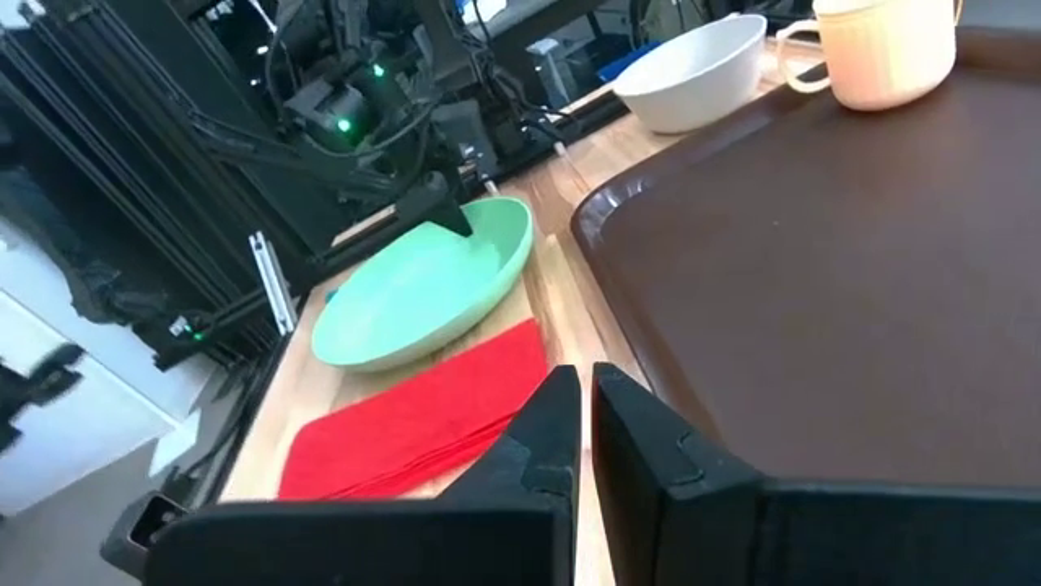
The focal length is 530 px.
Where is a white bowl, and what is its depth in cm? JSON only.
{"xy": [692, 80], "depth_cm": 51.7}
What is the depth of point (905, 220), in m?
0.324
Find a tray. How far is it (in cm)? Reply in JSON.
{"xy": [810, 246], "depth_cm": 34.5}
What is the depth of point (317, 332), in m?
0.528
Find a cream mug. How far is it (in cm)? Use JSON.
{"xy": [887, 38], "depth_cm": 38.3}
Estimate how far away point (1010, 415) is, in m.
0.214
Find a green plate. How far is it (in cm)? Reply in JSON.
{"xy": [431, 284], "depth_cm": 58.4}
